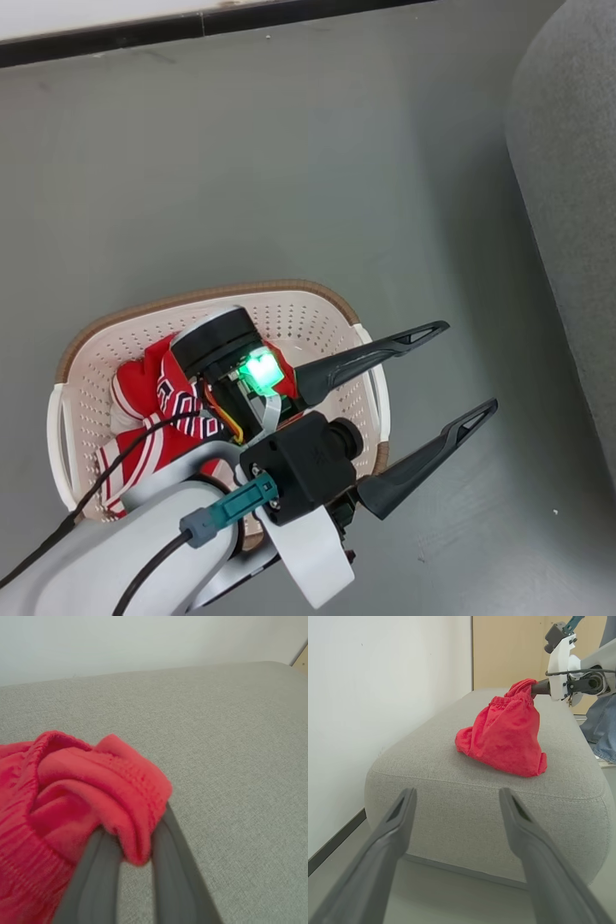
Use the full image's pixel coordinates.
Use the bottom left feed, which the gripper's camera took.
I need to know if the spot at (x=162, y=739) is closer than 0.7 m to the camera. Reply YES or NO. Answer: YES.
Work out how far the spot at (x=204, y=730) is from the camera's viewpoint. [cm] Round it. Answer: 33 cm or so.
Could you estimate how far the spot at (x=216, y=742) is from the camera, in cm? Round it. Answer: It's 32 cm away.
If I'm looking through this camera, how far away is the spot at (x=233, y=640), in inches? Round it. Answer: I'd estimate 33 in.
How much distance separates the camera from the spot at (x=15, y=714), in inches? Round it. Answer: Its depth is about 11 in.
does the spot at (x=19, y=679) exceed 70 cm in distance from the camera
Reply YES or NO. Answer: NO.
